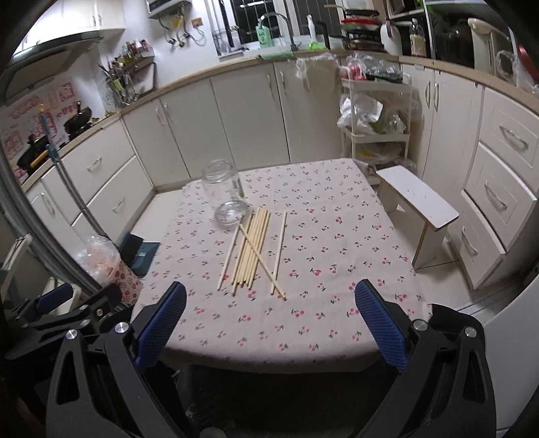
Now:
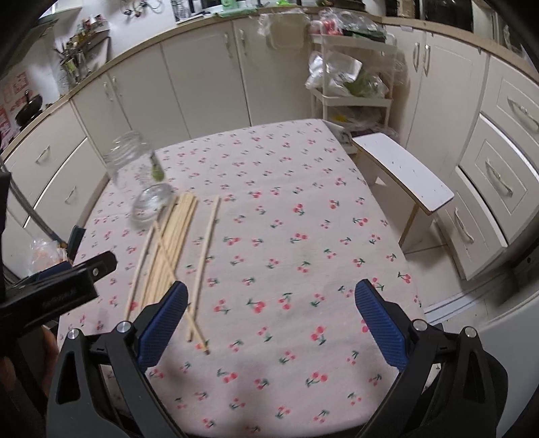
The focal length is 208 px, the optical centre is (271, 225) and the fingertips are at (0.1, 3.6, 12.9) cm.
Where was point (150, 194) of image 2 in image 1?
[231, 207]
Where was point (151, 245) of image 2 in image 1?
[237, 239]
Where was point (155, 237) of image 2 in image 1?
[241, 234]
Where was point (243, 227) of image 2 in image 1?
[304, 229]
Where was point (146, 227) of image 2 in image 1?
[231, 228]
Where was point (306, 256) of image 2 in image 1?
[344, 246]
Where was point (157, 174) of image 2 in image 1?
[240, 192]
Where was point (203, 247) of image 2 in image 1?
[279, 241]
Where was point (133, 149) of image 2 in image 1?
[226, 173]
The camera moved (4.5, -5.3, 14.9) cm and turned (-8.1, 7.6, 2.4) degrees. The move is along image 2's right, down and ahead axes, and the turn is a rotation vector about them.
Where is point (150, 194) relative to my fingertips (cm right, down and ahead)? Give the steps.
Match in image 1: (231, 207)
Lens distortion: too large to triangulate
Depth by eye ≈ 28.3 cm
Right of the camera ≈ -18.9 cm
Down from the camera ≈ -4.9 cm
From the fingertips = (right, down, depth) − fingertips = (-18.9, -4.9, 28.3) − (0.1, 3.6, 12.9) = (-19.0, -8.5, 15.4) cm
Between the fingers? no
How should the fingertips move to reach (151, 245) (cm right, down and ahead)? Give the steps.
Match in image 1: (237, 239)
Lens distortion: too large to triangulate
Depth by eye ≈ 25.5 cm
Right of the camera ≈ -16.8 cm
Down from the camera ≈ 2.7 cm
From the fingertips = (right, down, depth) − fingertips = (-16.8, 2.7, 25.5) − (0.1, 3.6, 12.9) = (-16.9, -0.9, 12.6) cm
Between the fingers? no
